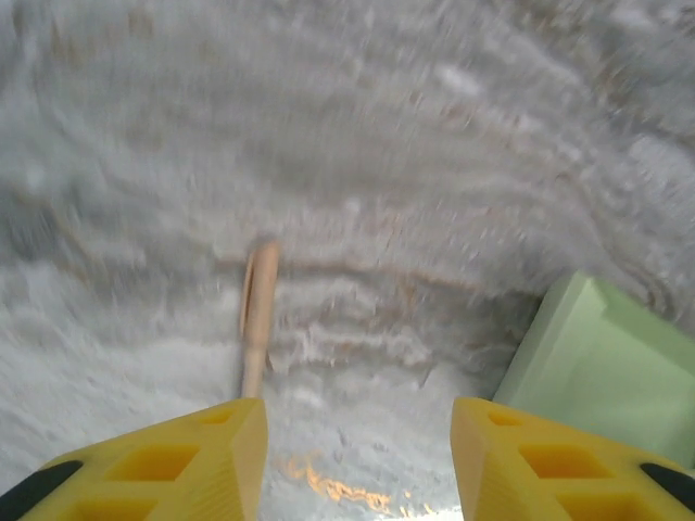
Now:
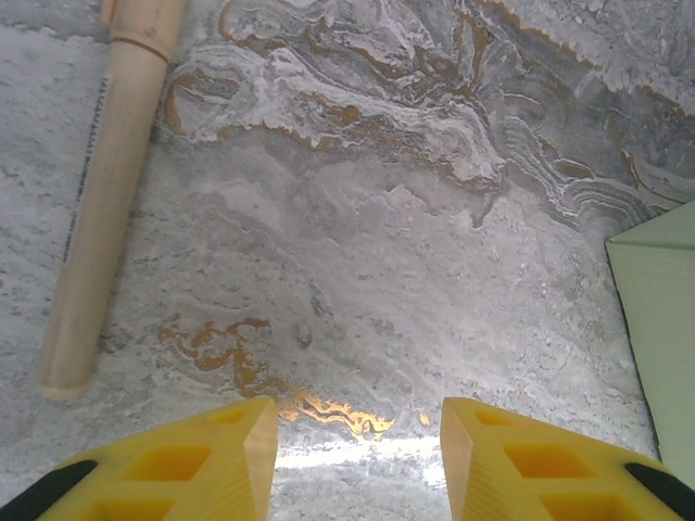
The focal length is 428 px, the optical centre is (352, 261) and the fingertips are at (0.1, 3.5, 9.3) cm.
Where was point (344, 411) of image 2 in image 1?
[363, 493]
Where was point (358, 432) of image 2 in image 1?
[372, 504]
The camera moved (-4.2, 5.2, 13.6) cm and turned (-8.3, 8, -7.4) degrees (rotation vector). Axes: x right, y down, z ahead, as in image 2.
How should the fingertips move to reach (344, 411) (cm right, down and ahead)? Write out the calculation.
In image 1: (363, 493)
Lens distortion: small
Without the rotation = (363, 493) rotated by (8.3, -8, 7.4) degrees = (280, 416)
Disparity in x = 280 - 344 = -64 px
Pixels from centre = 280 - 352 = -72 px
Depth = (focal length * move right - pixels from centre * move ahead) / disparity = (428 * (-4.2) - (-72) * 13.6) / (-64) = (-1797.6 - (-979.2)) / (-64) = -818.4 / (-64) = 12.8 cm
Right of the camera = (x - centre x) * depth / focal length = (344 - 352) * 12.8 / 428 = -0.2 cm
Down from the camera = (y - centre y) * depth / focal length = (411 - 261) * 12.8 / 428 = 4.5 cm
Offset = (right, down, depth) - fingertips = (-0.2, 4.5, 12.8) - (0.1, 3.5, 9.3) = (-0.3, 1.0, 3.5) cm
Would closing now pinch that exact spot? no
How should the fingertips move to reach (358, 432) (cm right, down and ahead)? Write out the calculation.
In image 1: (372, 504)
Lens distortion: small
Without the rotation = (372, 504) rotated by (8.3, -8, 7.4) degrees = (287, 426)
Disparity in x = 287 - 358 = -71 px
Pixels from centre = 287 - 352 = -65 px
Depth = (focal length * move right - pixels from centre * move ahead) / disparity = (428 * (-4.2) - (-65) * 13.6) / (-71) = (-1797.6 - (-884)) / (-71) = -913.6 / (-71) = 12.9 cm
Right of the camera = (x - centre x) * depth / focal length = (358 - 352) * 12.9 / 428 = 0.2 cm
Down from the camera = (y - centre y) * depth / focal length = (432 - 261) * 12.9 / 428 = 5.2 cm
Offset = (right, down, depth) - fingertips = (0.2, 5.2, 12.9) - (0.1, 3.5, 9.3) = (0.1, 1.7, 3.6) cm
Would closing now pinch that exact spot? no
